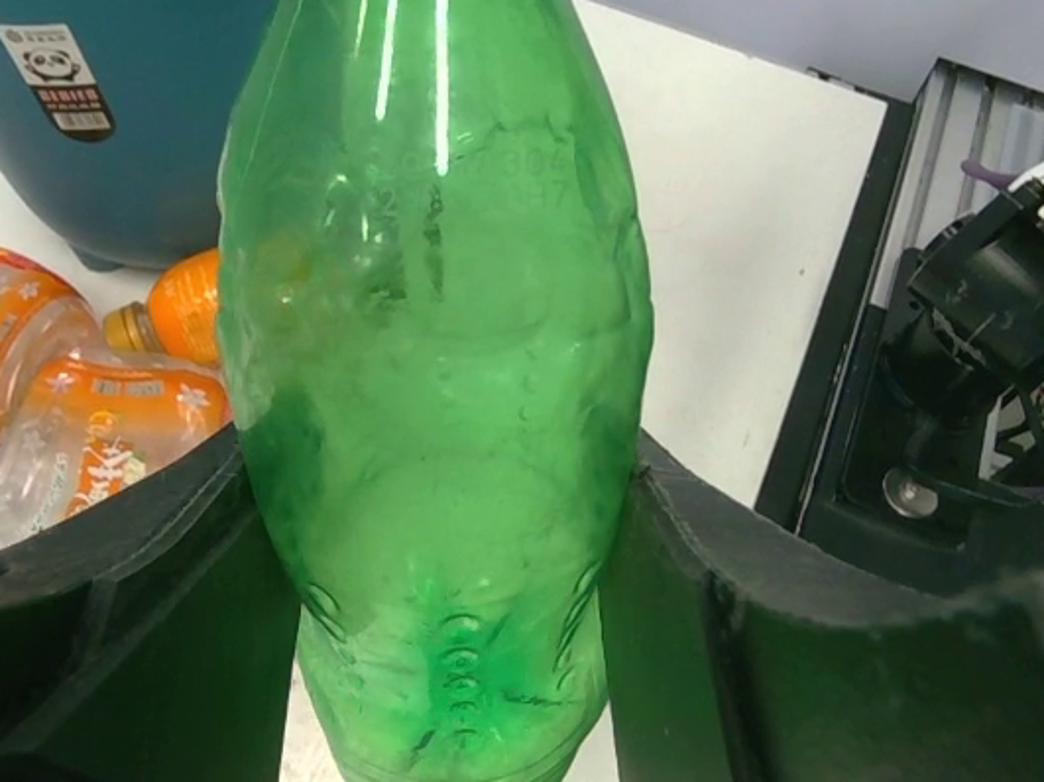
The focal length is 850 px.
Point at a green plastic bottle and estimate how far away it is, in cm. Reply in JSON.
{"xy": [433, 311], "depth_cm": 8.7}
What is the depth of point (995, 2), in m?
0.615
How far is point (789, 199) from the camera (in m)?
0.596
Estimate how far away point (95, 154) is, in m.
0.412
